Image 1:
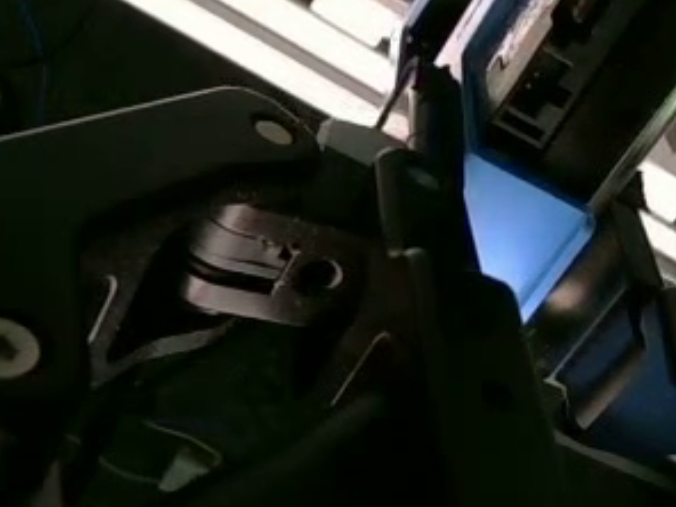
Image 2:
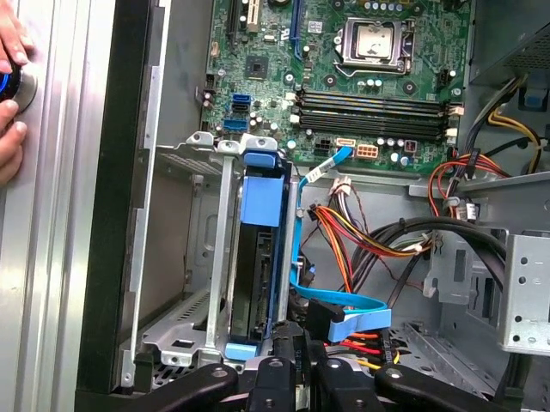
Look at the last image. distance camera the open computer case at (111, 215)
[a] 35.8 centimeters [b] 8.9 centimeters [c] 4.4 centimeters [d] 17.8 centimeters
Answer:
[d] 17.8 centimeters
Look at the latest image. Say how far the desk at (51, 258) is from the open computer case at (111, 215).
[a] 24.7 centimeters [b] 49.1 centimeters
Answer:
[a] 24.7 centimeters
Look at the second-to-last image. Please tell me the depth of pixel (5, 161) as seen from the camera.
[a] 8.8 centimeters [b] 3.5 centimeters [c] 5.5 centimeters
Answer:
[a] 8.8 centimeters
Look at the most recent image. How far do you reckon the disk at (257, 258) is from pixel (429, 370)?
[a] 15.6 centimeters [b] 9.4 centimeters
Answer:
[a] 15.6 centimeters
